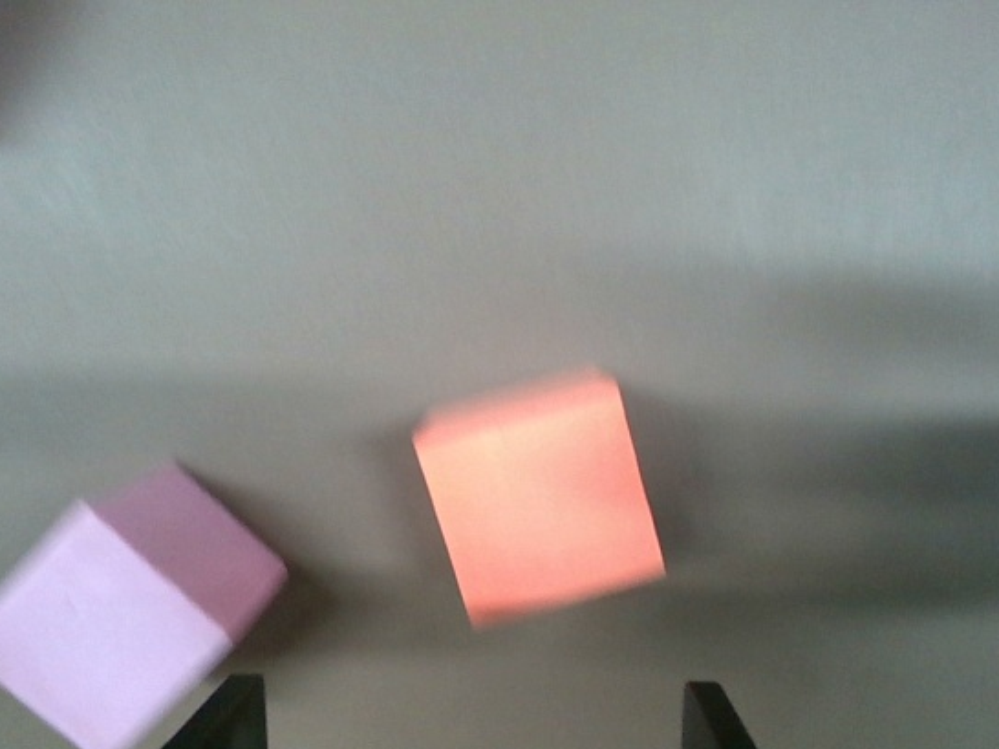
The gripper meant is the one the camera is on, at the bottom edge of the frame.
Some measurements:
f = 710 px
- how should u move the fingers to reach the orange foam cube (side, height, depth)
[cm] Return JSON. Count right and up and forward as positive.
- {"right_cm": 1.6, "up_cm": 4.3, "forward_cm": 4.9}
